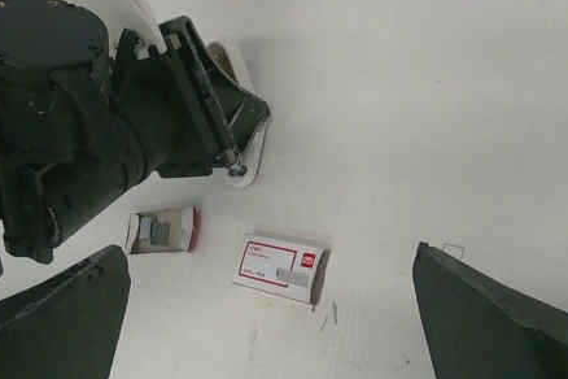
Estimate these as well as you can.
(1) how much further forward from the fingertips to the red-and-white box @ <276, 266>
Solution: 4.3 inches.
